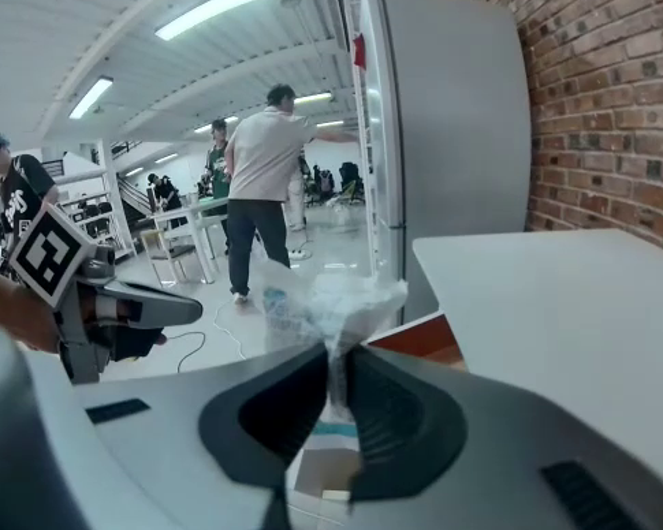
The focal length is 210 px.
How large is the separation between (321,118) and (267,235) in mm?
4147

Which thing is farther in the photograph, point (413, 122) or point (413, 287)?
point (413, 287)

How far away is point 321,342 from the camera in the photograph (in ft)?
0.330

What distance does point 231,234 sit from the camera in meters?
1.434

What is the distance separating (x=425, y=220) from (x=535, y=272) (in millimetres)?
452

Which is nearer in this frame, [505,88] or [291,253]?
[505,88]

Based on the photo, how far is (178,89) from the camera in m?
2.418

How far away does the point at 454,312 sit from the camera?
184mm

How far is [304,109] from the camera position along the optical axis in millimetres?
3983

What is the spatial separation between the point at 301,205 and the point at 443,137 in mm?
3142

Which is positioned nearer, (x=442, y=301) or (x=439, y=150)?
(x=442, y=301)

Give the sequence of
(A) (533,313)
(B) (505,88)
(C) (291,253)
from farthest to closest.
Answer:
(C) (291,253) → (B) (505,88) → (A) (533,313)

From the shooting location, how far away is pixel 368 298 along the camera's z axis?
103mm

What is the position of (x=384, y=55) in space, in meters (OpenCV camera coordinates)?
(0.147, -0.607, 0.415)

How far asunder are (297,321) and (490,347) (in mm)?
153

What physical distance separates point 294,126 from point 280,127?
0.088 meters

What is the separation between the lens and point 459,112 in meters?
0.463

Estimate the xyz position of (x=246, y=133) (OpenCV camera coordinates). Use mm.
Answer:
(-567, -845, 1146)

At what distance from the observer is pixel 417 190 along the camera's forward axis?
0.588m

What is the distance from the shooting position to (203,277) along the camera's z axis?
213.8cm

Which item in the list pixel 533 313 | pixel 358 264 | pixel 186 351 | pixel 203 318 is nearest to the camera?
pixel 533 313

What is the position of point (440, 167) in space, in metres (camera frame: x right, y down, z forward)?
(0.338, -0.300, 0.547)

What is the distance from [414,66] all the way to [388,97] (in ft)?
0.447
